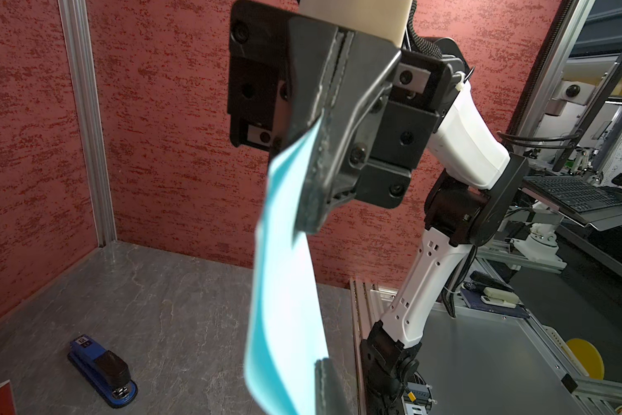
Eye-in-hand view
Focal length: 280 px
- fingertip-to-paper at pixel (280, 388) distance: 4 centimeters.
